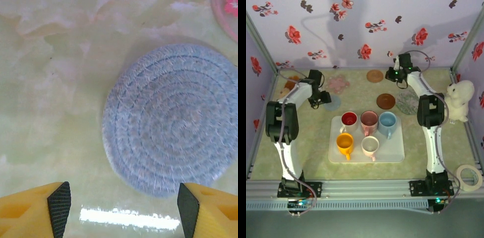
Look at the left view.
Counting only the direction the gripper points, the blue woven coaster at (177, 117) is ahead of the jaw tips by 5cm.
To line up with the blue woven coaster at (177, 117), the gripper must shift right.
